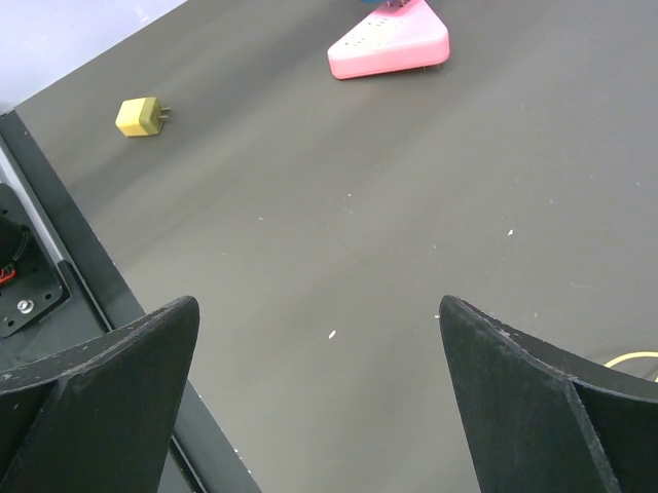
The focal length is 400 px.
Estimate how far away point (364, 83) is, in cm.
47.6
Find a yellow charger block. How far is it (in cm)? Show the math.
Position in the image: (140, 117)
Edges: (117, 117), (163, 117)
Span in pixels = 163 - 117 = 46 px
Actual span ≈ 5.2 cm
Depth = focal length · actual span / span in pixels = 400 · 5.2 / 46 = 45.2 cm
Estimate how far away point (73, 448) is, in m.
0.075
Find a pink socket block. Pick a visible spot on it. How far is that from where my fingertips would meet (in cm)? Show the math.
Where the fingertips would meet: at (318, 304), depth ≈ 14.9 cm
Pink socket block: at (398, 38), depth ≈ 44.3 cm
Forward = object depth - fingertip depth = 44.3 - 14.9 = 29.4 cm
Right of the fingertips ≈ 8.1 cm
Down from the fingertips ≈ -25.5 cm
Total distance = √(forward² + right² + down²) = √(29.4² + 8.1² + (-25.5)²) = 39.8 cm
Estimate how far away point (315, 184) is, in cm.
42.0
